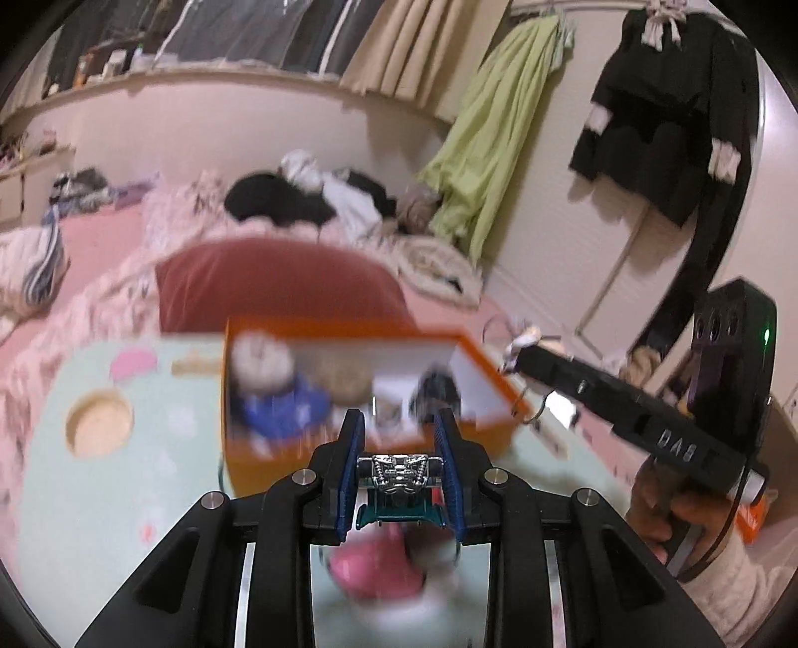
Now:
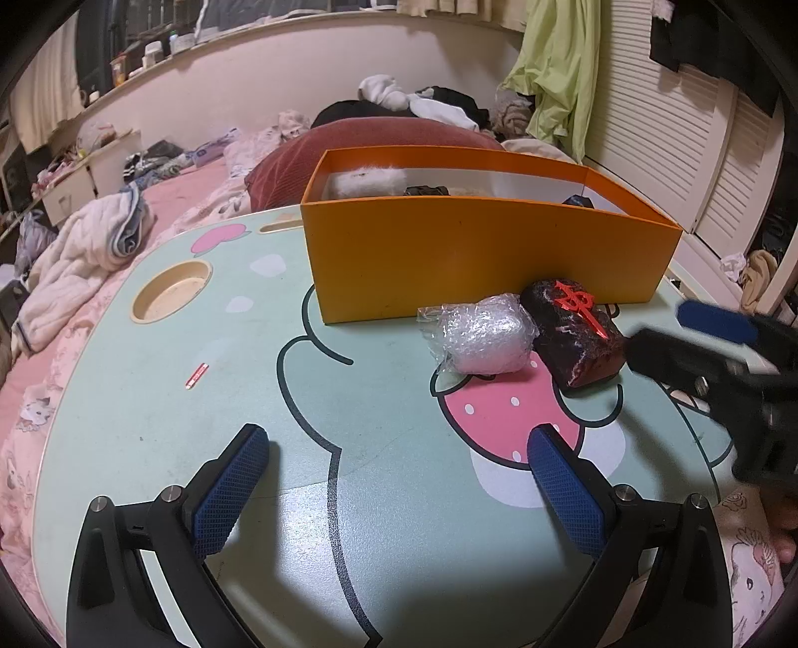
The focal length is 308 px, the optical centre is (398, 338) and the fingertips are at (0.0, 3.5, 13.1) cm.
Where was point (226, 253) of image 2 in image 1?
[144, 392]
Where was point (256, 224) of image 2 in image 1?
[166, 358]
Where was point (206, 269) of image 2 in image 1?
[127, 407]
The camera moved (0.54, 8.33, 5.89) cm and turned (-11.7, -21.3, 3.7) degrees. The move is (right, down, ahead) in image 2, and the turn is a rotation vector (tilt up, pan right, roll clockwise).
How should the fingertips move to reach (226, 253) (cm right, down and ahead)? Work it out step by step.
In image 1: (144, 392)
Lens distortion: too large to triangulate
Estimated depth ≈ 22.2 cm
Right of the camera ≈ -14.4 cm
Down from the camera ≈ -7.1 cm
Offset = (right, down, depth) - fingertips = (-14.4, -7.1, 22.2) - (0.0, 3.5, 13.1) = (-14.4, -10.6, 9.1) cm
Would closing now pinch that exact spot? no
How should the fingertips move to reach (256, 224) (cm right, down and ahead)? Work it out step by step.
In image 1: (166, 358)
Lens distortion: too large to triangulate
Estimated depth ≈ 25.7 cm
Right of the camera ≈ -13.6 cm
Down from the camera ≈ -10.9 cm
Offset = (right, down, depth) - fingertips = (-13.6, -10.9, 25.7) - (0.0, 3.5, 13.1) = (-13.6, -14.4, 12.6) cm
Would closing now pinch that exact spot? no
